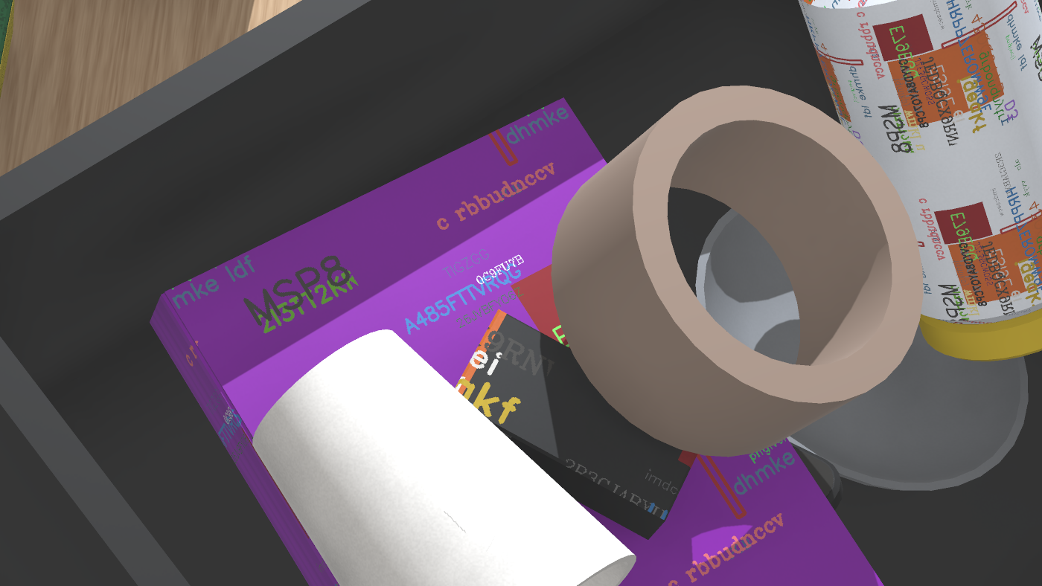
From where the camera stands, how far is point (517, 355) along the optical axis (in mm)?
667

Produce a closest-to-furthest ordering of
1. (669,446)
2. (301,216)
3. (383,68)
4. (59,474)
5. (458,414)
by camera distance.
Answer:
(59,474) < (458,414) < (669,446) < (383,68) < (301,216)

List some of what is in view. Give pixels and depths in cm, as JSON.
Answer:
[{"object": "box", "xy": [571, 427], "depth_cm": 66.2}]

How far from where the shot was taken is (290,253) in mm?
681

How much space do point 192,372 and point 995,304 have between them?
26.1cm

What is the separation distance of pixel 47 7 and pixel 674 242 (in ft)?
0.795

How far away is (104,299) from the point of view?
712 millimetres

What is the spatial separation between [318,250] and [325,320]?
0.074ft

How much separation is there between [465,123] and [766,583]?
22.4 centimetres

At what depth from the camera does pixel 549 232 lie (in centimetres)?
71.0

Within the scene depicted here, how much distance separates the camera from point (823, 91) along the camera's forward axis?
34.50 inches

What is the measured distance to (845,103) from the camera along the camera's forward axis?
2.388 ft

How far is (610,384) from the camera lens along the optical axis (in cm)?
65.3

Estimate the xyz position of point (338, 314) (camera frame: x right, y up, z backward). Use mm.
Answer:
(-54, -7, -679)

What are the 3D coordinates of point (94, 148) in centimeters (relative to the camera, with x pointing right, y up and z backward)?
(-11.5, 3.9, -61.3)

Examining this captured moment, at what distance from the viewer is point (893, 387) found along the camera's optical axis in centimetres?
79.1

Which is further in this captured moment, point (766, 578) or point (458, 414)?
point (766, 578)

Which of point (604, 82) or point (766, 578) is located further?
point (604, 82)
